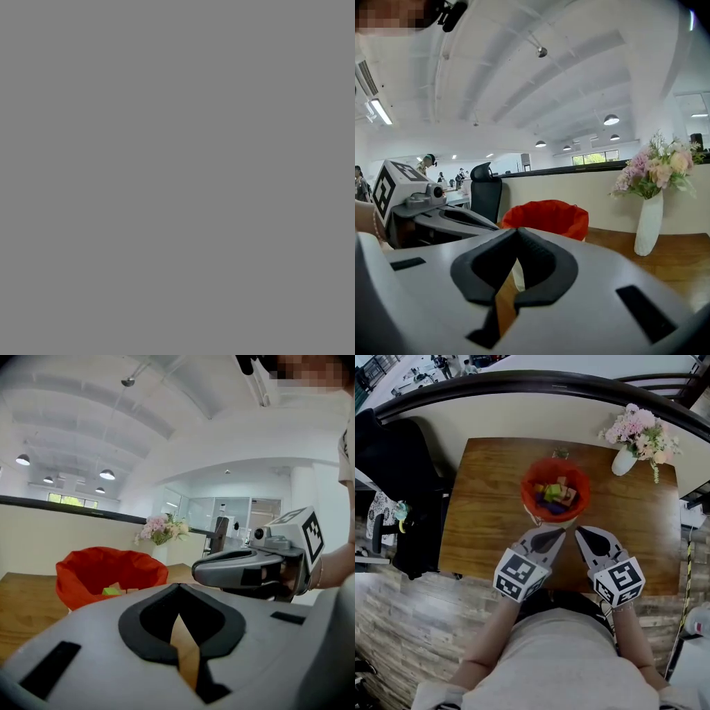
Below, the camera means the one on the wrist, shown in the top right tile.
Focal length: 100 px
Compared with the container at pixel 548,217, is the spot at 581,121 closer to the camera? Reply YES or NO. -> NO
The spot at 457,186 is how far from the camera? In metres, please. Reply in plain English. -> The spot at 457,186 sits about 2.19 meters away.
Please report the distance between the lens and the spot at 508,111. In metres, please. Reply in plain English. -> Estimated at 3.70 meters.
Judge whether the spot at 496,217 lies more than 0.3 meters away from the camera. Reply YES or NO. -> YES
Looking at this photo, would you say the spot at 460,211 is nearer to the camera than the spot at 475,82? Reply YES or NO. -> YES
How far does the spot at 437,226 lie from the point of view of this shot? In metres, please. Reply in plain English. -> Maybe 0.08 meters.
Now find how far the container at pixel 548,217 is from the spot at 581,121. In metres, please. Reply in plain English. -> 5.66 meters
